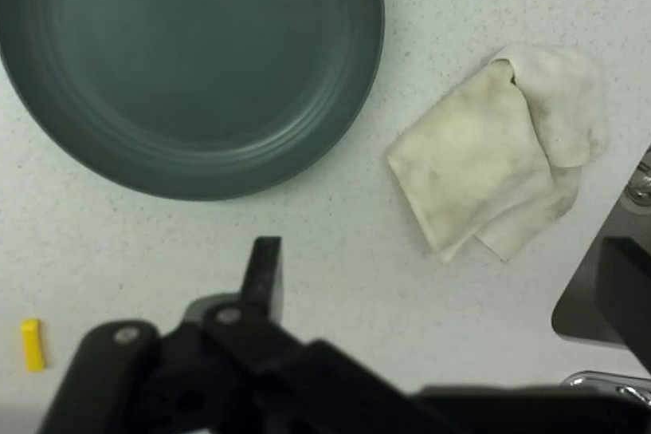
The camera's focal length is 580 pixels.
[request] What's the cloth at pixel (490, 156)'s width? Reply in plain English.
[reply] It measures about 18.8 cm.
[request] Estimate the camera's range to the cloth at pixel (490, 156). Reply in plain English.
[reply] It's about 46.4 cm away.
